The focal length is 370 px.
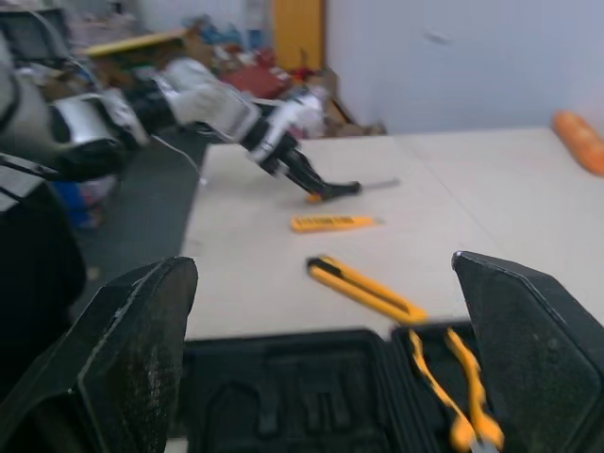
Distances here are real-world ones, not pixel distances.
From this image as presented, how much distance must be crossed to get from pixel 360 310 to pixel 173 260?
29.3 centimetres

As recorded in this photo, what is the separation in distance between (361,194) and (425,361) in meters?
0.295

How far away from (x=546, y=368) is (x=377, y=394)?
0.230 metres

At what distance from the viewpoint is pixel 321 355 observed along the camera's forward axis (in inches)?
11.97

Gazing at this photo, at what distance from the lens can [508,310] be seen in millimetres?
75

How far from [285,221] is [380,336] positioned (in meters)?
0.227

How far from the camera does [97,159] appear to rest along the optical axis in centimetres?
39.1

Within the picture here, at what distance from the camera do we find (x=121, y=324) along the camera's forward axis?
0.062 metres

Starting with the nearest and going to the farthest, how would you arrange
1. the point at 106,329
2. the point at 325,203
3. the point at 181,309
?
the point at 106,329 → the point at 181,309 → the point at 325,203

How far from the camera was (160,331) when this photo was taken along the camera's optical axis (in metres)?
0.073

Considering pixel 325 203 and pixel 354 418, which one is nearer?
pixel 354 418

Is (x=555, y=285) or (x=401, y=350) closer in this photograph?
(x=555, y=285)

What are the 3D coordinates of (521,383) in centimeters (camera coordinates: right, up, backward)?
(4.3, -3.1, -7.1)

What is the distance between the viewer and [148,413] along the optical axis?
0.066 m

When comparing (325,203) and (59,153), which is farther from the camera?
(325,203)

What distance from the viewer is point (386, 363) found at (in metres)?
0.281

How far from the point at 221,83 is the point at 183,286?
1.399 ft

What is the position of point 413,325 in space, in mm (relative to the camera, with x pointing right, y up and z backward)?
(96, -84, -315)

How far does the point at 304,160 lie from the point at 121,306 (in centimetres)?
46.8

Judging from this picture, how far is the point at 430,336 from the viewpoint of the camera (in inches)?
12.12

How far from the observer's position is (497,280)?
0.078 m

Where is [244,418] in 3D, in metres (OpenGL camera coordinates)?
(-0.041, -0.139, -0.267)

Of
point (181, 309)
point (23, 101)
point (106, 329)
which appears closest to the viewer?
point (106, 329)
